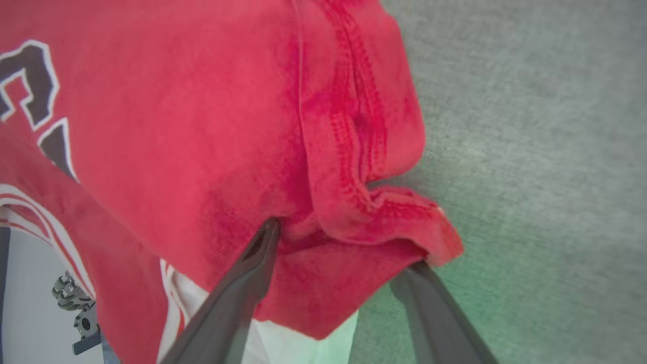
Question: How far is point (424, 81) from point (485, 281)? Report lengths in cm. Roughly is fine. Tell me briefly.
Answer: Measured in 3D, the distance from point (424, 81) to point (485, 281) is 8 centimeters.

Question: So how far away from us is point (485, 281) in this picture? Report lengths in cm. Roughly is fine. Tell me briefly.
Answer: Seen from the camera, point (485, 281) lies at a depth of 9 centimeters.

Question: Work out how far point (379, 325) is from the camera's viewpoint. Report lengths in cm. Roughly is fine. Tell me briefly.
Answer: Point (379, 325) lies at roughly 10 centimeters from the camera.

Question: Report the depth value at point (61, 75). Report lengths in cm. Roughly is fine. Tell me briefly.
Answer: The distance between the lens and point (61, 75) is 13 centimeters.

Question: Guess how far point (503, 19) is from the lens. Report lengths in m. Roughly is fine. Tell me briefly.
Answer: Point (503, 19) appears at a camera distance of 0.08 meters.

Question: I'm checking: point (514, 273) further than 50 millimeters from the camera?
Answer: Yes

